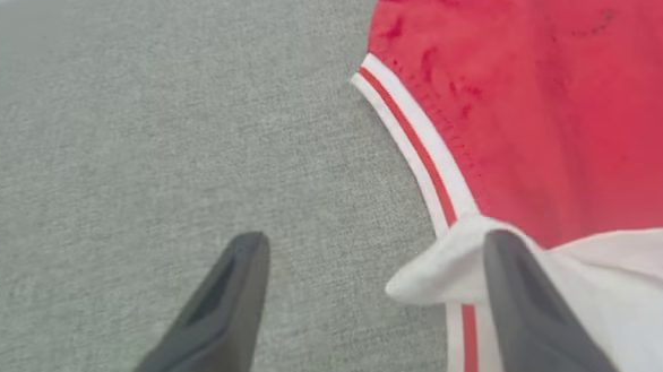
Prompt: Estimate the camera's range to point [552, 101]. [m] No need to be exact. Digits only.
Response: 0.19

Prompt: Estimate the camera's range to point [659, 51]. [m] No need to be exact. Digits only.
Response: 0.20

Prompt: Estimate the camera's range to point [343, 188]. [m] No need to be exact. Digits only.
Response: 0.20

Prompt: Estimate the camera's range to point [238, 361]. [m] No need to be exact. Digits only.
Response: 0.09

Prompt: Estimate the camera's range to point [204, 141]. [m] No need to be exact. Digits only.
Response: 0.23

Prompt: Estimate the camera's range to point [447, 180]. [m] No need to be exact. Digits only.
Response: 0.18

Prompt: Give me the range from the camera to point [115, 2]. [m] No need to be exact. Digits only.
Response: 0.34

